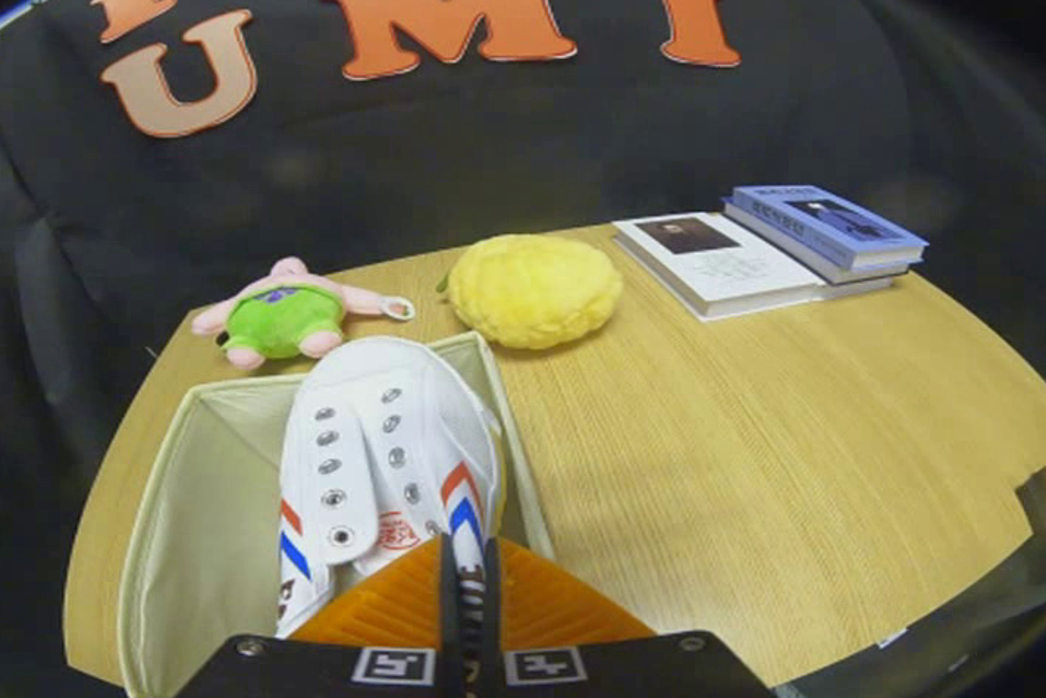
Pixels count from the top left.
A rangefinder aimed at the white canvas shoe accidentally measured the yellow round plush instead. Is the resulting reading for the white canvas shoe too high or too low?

too high

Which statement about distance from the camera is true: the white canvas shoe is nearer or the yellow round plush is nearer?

the white canvas shoe is nearer

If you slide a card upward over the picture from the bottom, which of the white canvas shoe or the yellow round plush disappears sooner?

the white canvas shoe

